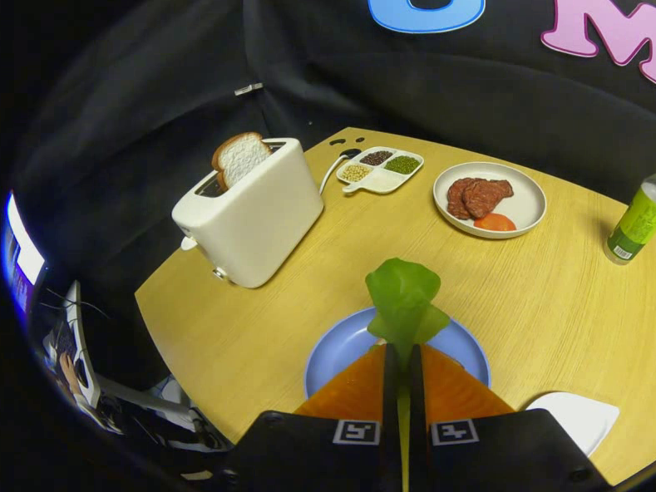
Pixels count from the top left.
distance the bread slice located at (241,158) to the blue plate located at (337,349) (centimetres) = 31.6
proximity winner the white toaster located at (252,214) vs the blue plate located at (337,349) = blue plate
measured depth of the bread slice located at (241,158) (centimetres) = 36.4
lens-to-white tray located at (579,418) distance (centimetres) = 13.7
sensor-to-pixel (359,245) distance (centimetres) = 42.6
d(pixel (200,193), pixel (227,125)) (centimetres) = 66.1
